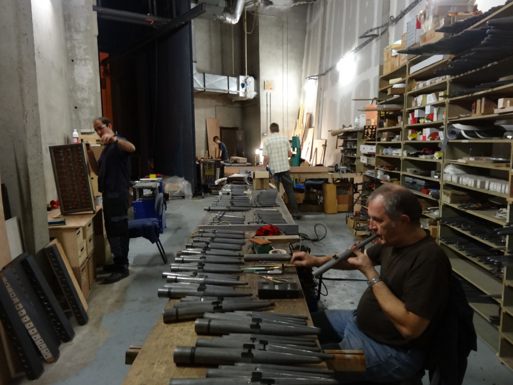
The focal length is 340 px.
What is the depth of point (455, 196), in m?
3.082
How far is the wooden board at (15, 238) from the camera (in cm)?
234.8
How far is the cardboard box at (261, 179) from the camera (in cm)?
466.4
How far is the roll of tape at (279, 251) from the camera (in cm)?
203.9
